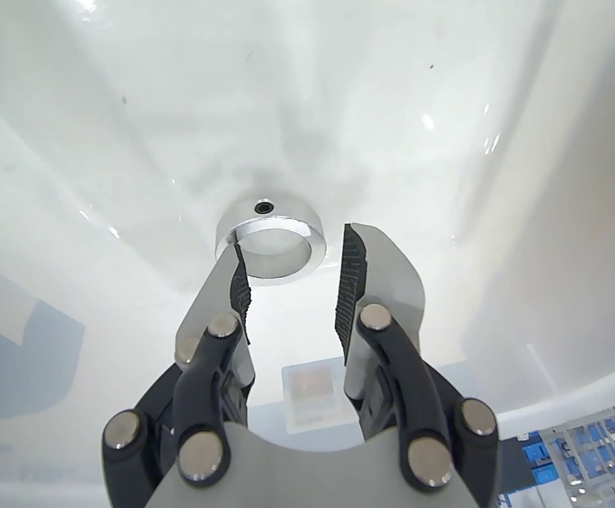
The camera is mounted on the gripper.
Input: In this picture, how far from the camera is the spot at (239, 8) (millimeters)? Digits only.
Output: 79
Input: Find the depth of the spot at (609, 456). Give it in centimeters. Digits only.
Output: 367.8
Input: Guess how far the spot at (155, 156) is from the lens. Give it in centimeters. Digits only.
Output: 10.9
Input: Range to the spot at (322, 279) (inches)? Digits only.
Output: 7.0
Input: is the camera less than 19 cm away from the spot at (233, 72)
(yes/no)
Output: yes
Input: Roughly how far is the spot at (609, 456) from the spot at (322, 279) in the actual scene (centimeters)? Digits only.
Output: 613.4
